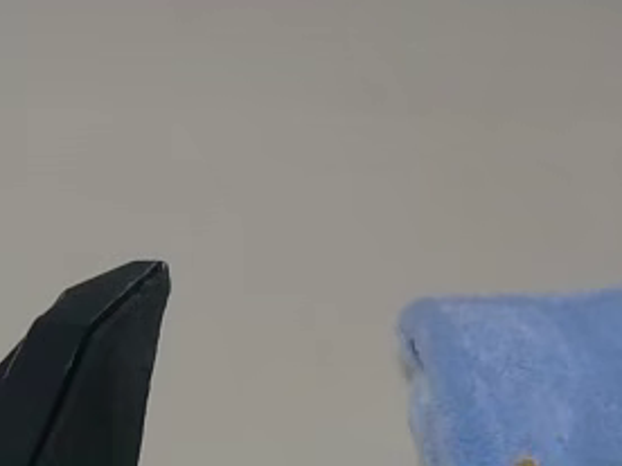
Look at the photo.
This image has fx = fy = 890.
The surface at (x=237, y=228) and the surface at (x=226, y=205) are 2cm apart.
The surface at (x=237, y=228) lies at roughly 33cm from the camera.
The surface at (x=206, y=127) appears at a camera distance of 40cm.
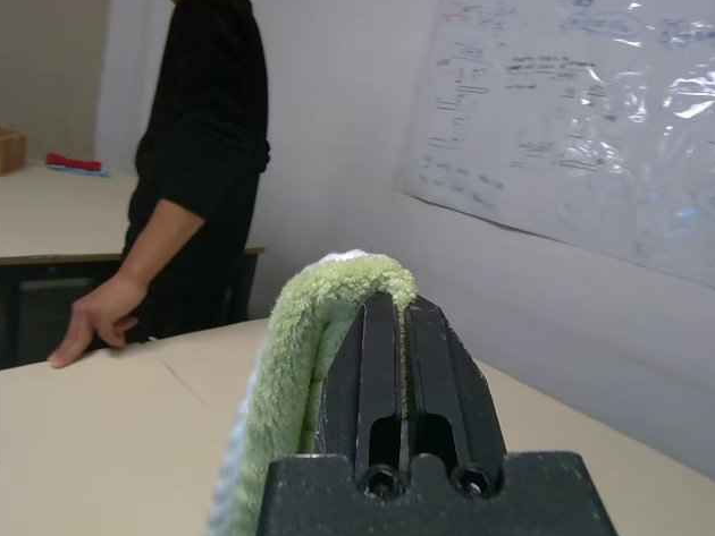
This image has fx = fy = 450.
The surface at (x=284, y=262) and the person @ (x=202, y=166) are 140cm apart.
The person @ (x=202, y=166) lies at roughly 75cm from the camera.
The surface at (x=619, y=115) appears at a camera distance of 123cm.
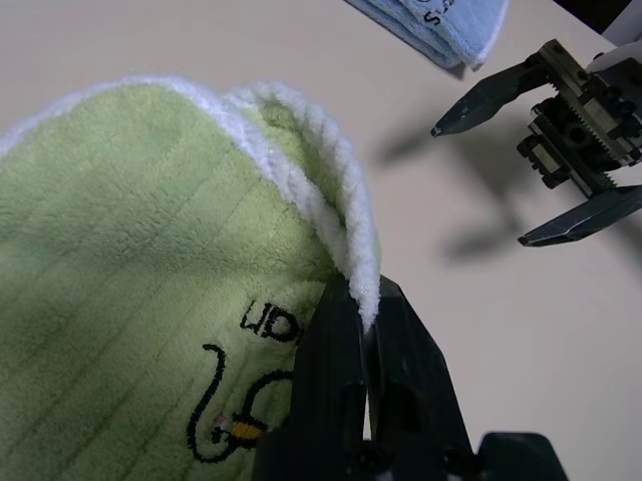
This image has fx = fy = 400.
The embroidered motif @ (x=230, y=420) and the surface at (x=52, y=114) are 12cm apart.
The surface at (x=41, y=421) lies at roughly 10cm from the camera.
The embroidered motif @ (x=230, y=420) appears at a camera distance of 11cm.
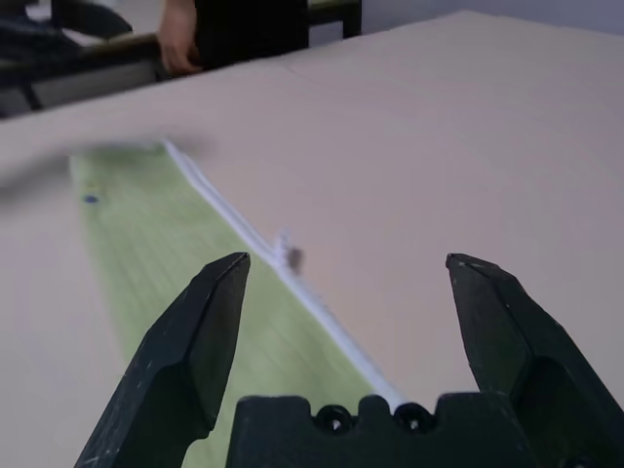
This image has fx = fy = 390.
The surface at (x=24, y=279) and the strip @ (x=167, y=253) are 11cm apart.
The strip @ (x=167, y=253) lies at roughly 28cm from the camera.
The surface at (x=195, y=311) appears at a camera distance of 9cm.
